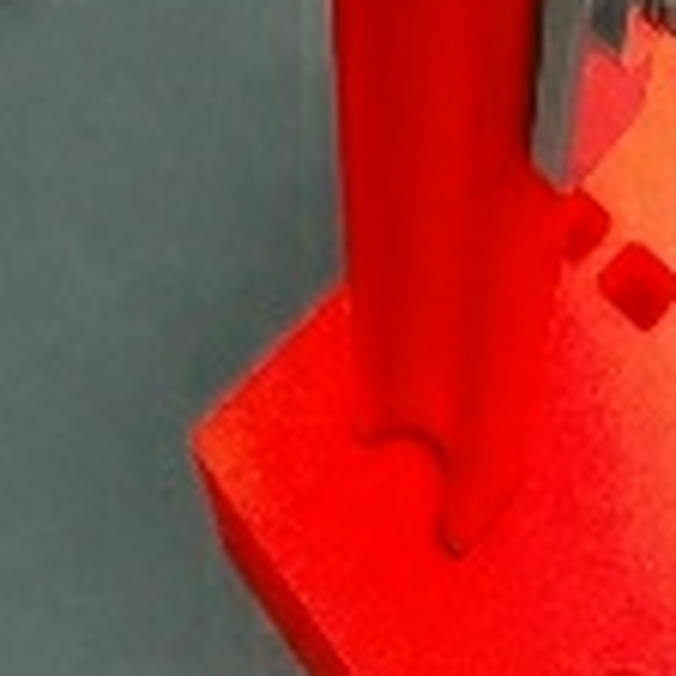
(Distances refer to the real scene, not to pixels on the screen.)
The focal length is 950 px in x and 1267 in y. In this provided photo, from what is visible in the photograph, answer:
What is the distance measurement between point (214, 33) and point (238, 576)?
180 millimetres

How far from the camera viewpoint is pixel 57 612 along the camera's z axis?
28.8 cm

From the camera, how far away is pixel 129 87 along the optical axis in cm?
38.0

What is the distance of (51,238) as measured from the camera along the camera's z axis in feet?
1.145

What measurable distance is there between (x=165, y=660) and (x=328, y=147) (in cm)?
15.1

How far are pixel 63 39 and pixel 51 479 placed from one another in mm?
156

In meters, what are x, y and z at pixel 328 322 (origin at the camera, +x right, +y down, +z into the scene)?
(-0.002, -0.004, 0.261)

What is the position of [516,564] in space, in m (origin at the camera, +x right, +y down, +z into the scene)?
(0.043, 0.040, 0.226)

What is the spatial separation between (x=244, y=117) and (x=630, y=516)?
20.0 centimetres

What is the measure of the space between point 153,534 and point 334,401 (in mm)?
77

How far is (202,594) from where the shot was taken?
0.286 metres

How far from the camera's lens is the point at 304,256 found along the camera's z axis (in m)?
0.335

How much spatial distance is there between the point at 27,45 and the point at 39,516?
0.545 feet

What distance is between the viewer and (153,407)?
0.314m

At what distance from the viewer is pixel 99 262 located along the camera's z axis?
343 millimetres

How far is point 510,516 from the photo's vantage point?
0.231 m

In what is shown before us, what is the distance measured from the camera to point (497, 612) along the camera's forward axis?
22.1cm

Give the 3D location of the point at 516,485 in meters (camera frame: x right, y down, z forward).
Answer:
(0.043, 0.027, 0.229)
